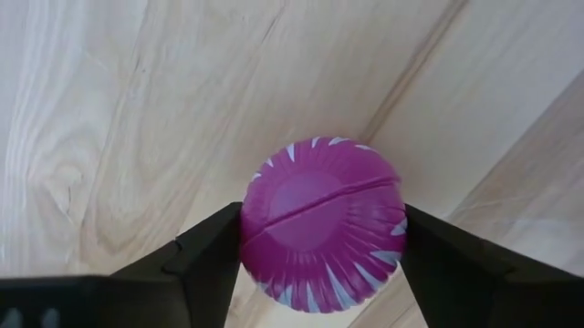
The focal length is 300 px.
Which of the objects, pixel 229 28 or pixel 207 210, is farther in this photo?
pixel 207 210

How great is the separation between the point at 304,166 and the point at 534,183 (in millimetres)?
87

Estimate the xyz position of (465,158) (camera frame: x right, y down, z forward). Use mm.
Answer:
(64, -3, 109)

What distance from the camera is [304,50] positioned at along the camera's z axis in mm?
106

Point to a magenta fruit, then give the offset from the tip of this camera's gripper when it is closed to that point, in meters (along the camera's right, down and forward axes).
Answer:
[321, 221], offset (-0.002, -0.003, -0.022)

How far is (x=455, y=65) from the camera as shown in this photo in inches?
3.92

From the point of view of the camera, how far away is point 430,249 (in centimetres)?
8.1

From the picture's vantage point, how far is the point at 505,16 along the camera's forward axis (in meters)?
0.09

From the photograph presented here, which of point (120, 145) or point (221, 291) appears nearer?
point (221, 291)

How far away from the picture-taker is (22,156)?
14.4cm

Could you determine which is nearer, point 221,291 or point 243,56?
point 221,291

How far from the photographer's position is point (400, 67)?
0.10m

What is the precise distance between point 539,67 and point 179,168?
0.459 feet

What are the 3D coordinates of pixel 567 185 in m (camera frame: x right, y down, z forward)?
(0.099, 0.007, 0.106)

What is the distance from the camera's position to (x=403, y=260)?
96mm

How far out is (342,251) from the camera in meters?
0.09

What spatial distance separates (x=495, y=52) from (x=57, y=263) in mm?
230

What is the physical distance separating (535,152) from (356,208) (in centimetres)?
7.2
